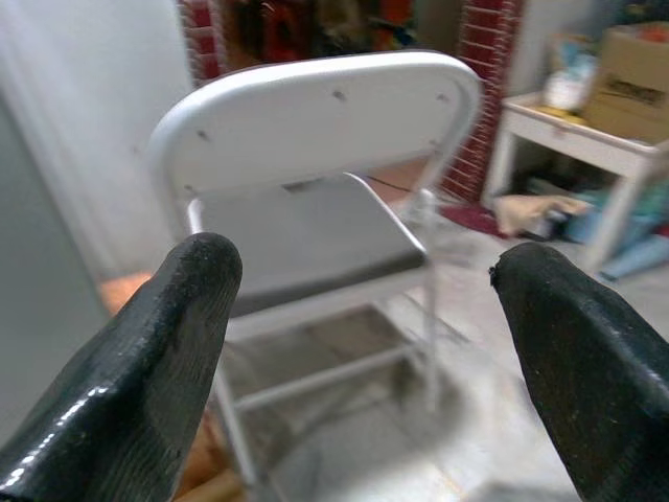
What's the distance to point 421,273 from the camera position?
[1] 0.49m
[2] 0.33m
[3] 0.73m
-> 3
Estimate how far from the lens point 369,469 is.
[1] 0.84m
[2] 0.31m
[3] 0.51m
-> 1
For the log: distance between point 369,469 and point 421,273?
[1] 0.42m
[2] 0.83m
[3] 1.63m
[4] 0.22m
-> 1
Between point 280,454 and point 133,83, how far is it?
[1] 0.83m
[2] 0.47m
-> 1
Out of point 46,51 and point 102,222, which is closer in?
[1] point 102,222
[2] point 46,51
-> 2
Point 280,454 is how far from the camera?
[1] 0.20m
[2] 0.87m
[3] 0.32m
[4] 0.53m
-> 2
